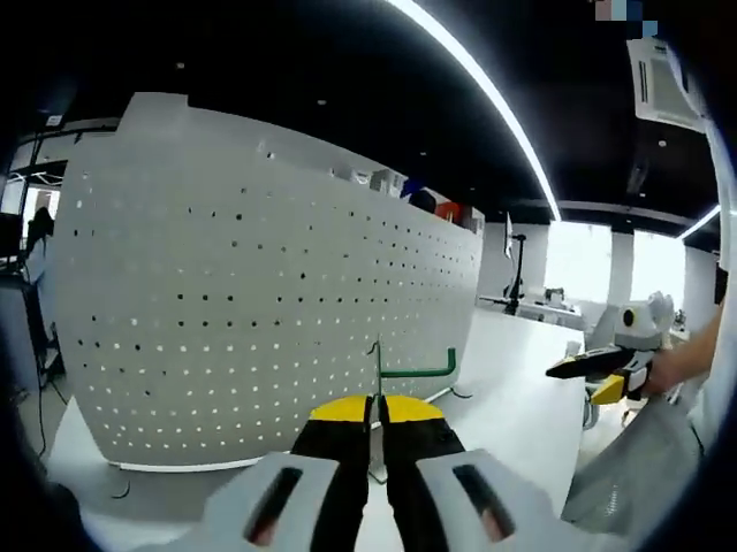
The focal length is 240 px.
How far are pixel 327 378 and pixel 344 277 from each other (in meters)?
0.133

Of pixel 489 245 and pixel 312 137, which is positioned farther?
pixel 489 245

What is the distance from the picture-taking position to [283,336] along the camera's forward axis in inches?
9.73

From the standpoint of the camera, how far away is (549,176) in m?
3.031

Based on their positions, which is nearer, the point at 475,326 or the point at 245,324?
the point at 245,324

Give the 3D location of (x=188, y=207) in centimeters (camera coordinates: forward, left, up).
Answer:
(16.4, 16.4, 6.6)

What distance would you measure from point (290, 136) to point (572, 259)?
568.3cm

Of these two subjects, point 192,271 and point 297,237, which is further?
point 297,237

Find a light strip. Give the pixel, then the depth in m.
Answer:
(488, 90), 1.361 m

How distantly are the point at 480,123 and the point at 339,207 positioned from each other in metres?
2.999

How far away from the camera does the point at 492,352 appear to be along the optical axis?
83.9 cm

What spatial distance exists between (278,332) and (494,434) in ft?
1.365

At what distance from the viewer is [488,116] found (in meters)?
2.095

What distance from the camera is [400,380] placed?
0.392 m

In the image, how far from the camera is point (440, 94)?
1.891 metres

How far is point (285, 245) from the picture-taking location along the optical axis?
0.768 ft

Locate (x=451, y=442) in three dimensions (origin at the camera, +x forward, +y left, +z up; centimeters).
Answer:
(6.2, -2.5, -5.1)

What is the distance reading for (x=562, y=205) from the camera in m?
3.689
